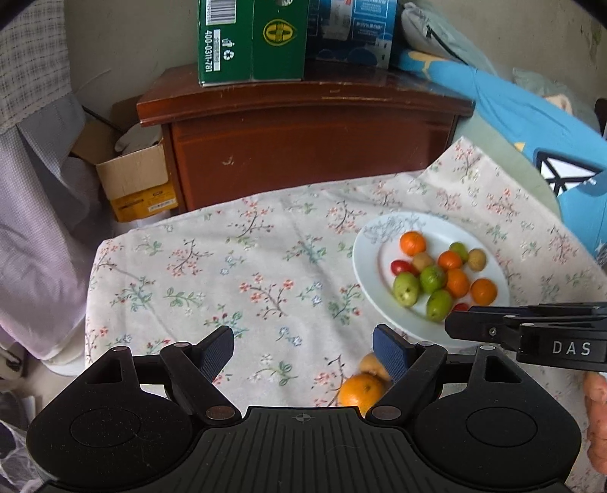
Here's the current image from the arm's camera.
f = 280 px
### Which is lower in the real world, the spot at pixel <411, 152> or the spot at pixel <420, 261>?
It's the spot at pixel <420, 261>.

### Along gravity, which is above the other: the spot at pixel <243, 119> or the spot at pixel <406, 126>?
It's the spot at pixel <243, 119>.

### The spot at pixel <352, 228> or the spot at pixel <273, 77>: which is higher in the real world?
It's the spot at pixel <273, 77>.

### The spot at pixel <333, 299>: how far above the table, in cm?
Its height is 0.0 centimetres.

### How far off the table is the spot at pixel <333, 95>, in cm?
Its height is 14.6 centimetres.

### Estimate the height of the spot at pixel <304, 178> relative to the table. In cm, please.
Its height is 2.0 centimetres.

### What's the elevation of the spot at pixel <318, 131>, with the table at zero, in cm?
It's 9.3 centimetres up.

